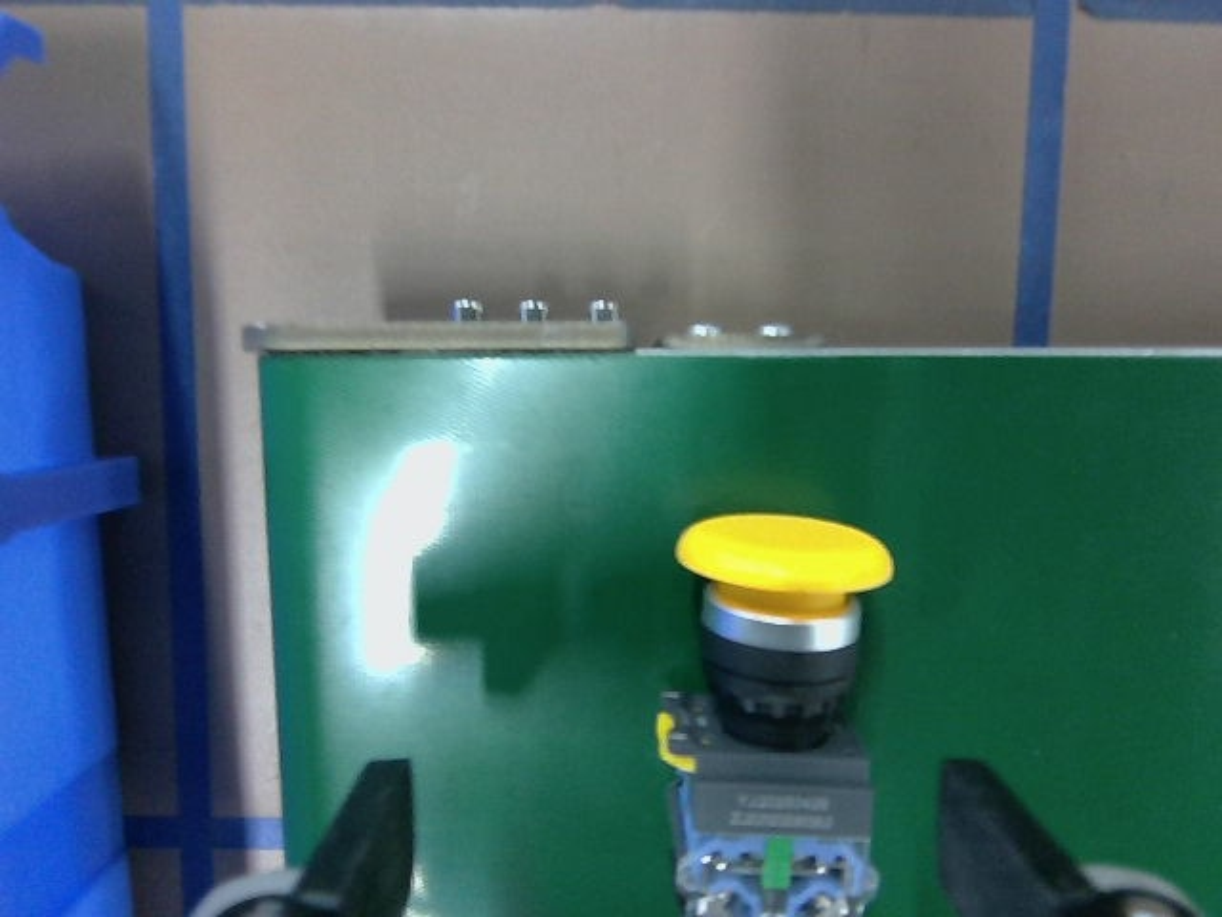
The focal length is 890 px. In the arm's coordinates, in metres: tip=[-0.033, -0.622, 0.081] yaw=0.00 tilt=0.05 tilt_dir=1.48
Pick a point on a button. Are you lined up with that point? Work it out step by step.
Button: pixel (781, 631)
Where the gripper would land: (678, 742)
Offset right in the image ≈ 0.020 m
Offset up in the image ≈ 0.023 m
Image right, in the arm's axes = (cos(yaw), sin(yaw)) = (cos(0.00), sin(0.00)) = (1.000, 0.000)
Image up, in the arm's axes = (-sin(yaw), cos(yaw)) = (0.000, 1.000)
Move = offset right × image right + offset up × image up = 0.020 × (1.000, 0.000) + 0.023 × (0.000, 1.000) = (0.020, 0.023) m
Target = tip + move = (-0.033, -0.622) + (0.020, 0.023) = (-0.013, -0.599) m
Length of the move = √(0.020² + 0.023²) = 0.030 m
Lined up (within 0.02 m)? 0.030 ≥ 0.02, so no
